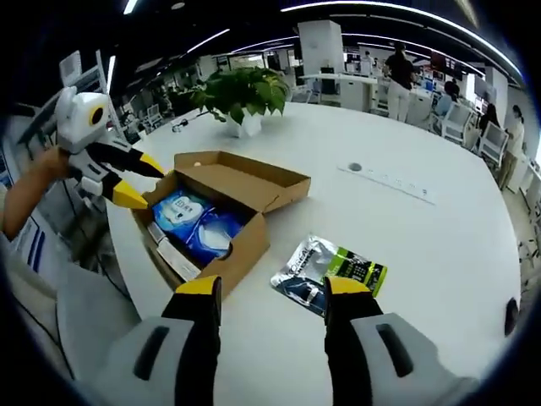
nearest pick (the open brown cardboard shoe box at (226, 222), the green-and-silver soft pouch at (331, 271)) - The green-and-silver soft pouch.
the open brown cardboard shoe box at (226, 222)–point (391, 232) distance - 30.8 cm.
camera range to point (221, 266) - 21.5 cm.
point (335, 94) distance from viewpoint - 384.1 cm.
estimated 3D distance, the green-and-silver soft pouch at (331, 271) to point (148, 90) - 696.7 cm.
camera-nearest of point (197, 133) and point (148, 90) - Point (197, 133).
